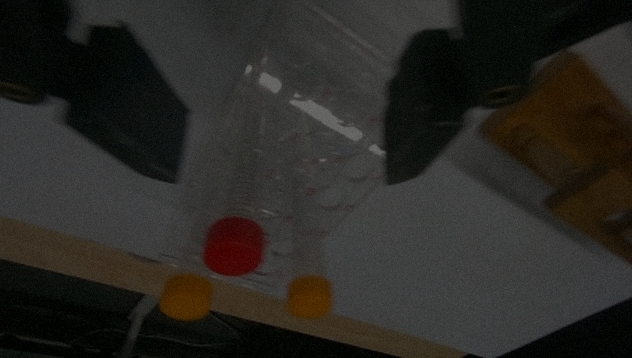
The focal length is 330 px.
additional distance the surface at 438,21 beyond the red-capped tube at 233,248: 0.080 m.
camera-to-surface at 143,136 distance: 0.079 m.
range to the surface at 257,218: 0.117 m.
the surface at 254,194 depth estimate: 0.128 m.
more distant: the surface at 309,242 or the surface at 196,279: The surface at 309,242.
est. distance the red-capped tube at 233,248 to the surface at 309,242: 0.067 m.
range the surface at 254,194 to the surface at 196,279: 0.049 m.
